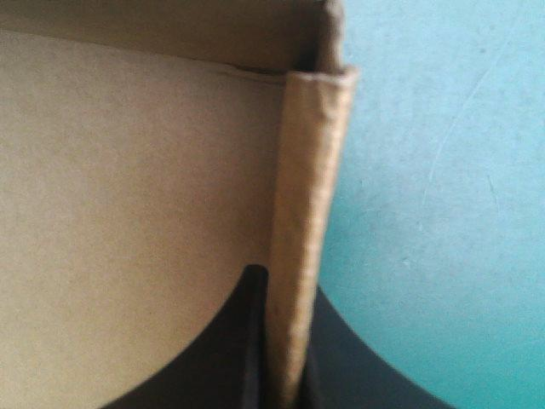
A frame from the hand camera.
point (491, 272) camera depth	7.1 inches
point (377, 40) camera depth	6.7 inches
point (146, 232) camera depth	6.6 inches
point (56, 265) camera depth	6.7 inches
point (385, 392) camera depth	2.5 inches
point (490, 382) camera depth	7.3 inches
